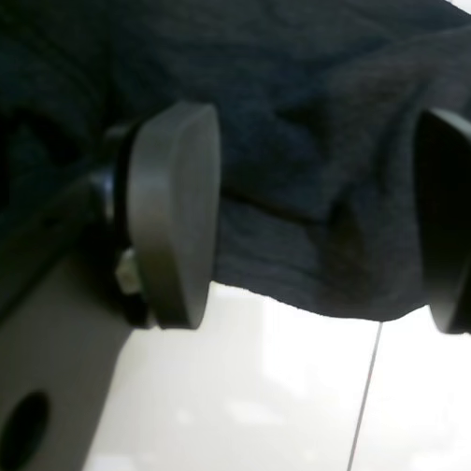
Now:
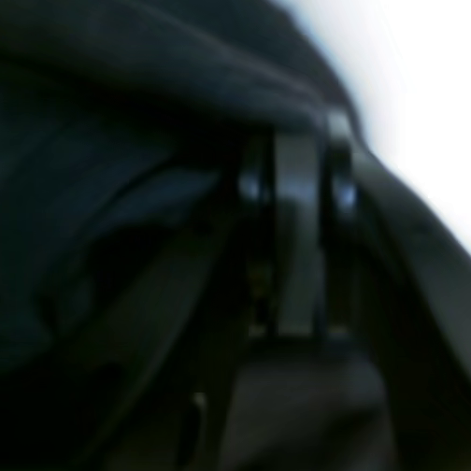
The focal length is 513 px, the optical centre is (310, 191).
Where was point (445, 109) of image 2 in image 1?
out of view
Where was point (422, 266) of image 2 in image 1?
on the gripper
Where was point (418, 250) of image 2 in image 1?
on the gripper
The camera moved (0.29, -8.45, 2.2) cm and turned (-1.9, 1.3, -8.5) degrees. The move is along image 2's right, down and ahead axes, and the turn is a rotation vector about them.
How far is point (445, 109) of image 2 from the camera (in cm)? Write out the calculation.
Match in image 1: out of view, so can't triangulate
Depth by eye: about 19.3 cm
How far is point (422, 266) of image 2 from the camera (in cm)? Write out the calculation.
Match in image 1: it moves with the camera, so can't triangulate
Depth by eye: about 7.4 cm
